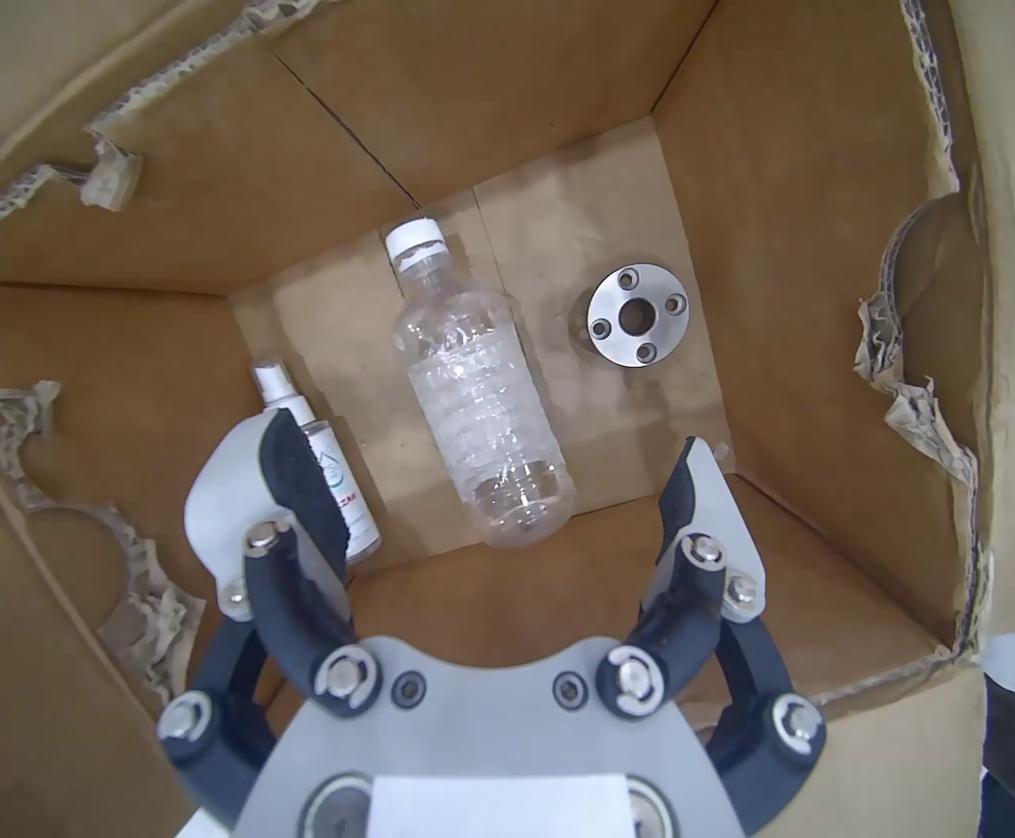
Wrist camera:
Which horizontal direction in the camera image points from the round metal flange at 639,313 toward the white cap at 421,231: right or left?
left
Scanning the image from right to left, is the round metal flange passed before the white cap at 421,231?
yes
